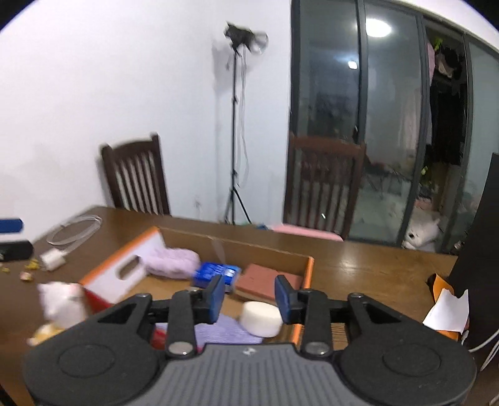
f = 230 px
Operator: Please give distance of the charger at column 53, row 259 from the white round sponge at column 261, row 319.
A: 77.4cm
B: 33.7cm
C: 51.0cm
Robot: C: 51.0cm
Operator: Do you know how wide the white round sponge at column 261, row 319 is?
A: 0.6cm
B: 1.3cm
C: 2.8cm
D: 6.0cm
Robot: D: 6.0cm
